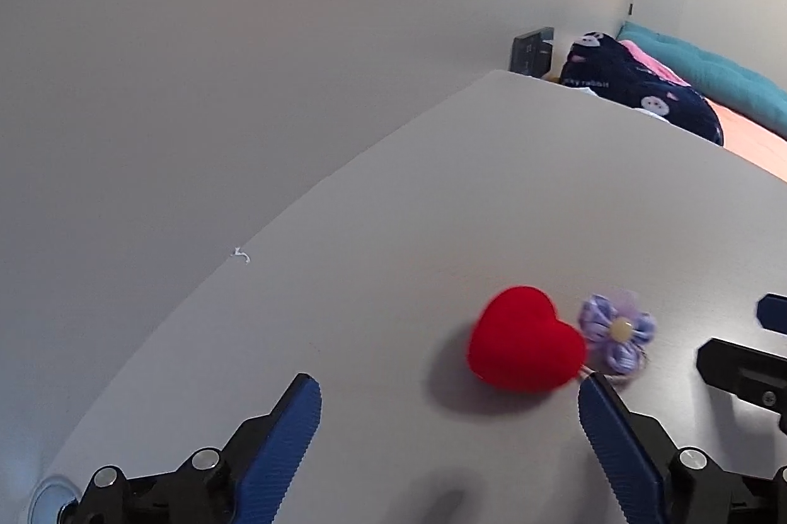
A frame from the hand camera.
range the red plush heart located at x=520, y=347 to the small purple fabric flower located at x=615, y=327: 5cm.
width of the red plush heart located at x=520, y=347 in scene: 4cm.
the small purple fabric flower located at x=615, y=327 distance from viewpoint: 16cm.
